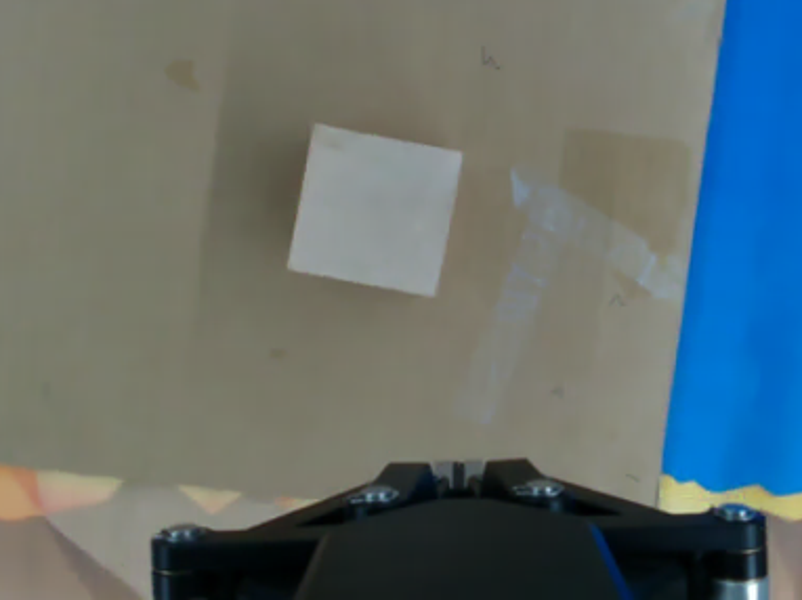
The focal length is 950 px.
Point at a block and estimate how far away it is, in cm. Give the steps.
Pixel: (381, 181)
Opposite edges: (300, 196), (449, 225)
Size in pixels = √((449 - 300)² + (225 - 196)²) = 152 px
Actual size ≈ 5.9 cm
Distance from the camera = focal length · actual size / size in pixels = 950 · 5.9 / 152 = 36.9 cm
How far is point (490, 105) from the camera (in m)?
0.43
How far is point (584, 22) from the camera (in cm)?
42.9
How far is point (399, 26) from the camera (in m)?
0.43
